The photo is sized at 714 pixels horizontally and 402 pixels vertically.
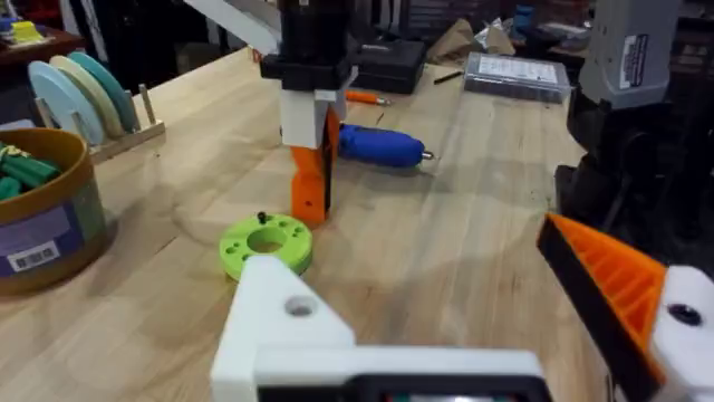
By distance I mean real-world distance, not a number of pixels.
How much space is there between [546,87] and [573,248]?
2.330ft

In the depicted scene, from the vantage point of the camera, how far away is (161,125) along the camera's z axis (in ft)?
1.969

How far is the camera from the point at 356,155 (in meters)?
0.553

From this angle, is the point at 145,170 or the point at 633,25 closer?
the point at 633,25

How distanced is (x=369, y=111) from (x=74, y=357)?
1.790ft

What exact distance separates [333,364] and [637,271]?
13.6 centimetres

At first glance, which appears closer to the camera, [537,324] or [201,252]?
[537,324]

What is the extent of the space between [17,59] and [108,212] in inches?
45.96

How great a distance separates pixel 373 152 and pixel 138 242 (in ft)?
0.968

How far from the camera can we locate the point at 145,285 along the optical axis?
14.45 inches

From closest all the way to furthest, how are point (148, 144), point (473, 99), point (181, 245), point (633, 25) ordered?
point (633, 25), point (181, 245), point (148, 144), point (473, 99)

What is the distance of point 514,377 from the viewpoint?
0.311 feet

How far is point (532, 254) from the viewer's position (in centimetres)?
42.7

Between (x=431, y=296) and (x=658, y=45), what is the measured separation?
0.294 meters

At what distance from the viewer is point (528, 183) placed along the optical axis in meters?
0.540

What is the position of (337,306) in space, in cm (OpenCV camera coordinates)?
(-1.4, 8.9, 35.8)

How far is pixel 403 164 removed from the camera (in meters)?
0.538

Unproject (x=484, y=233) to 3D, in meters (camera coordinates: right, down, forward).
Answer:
(0.145, 0.032, 0.450)

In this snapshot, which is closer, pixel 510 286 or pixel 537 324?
pixel 537 324

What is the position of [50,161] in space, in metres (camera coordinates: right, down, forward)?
(-0.312, -0.045, 0.417)

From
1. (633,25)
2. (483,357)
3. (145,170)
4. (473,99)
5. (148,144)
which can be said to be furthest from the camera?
(473,99)

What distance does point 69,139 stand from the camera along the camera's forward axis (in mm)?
402

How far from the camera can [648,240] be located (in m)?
0.417
